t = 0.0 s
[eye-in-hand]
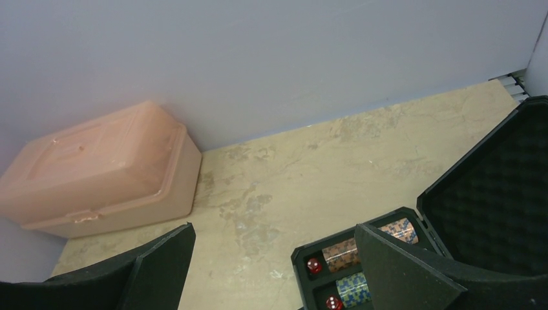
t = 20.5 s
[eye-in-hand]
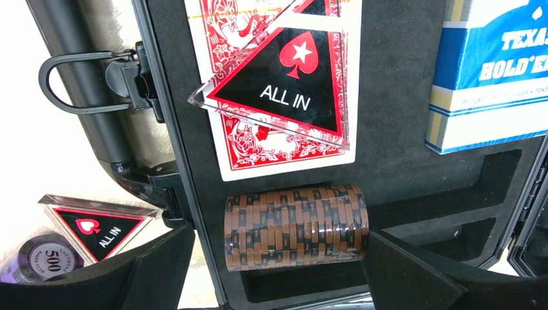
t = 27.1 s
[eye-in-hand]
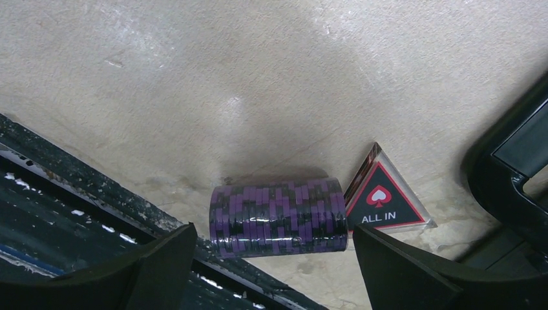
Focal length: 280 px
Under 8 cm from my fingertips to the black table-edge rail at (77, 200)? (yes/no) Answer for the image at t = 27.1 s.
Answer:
no
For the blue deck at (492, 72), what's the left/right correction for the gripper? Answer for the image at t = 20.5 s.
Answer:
Estimate: 9.8 cm right.
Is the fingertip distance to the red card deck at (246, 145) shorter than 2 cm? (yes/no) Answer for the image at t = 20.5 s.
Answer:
no
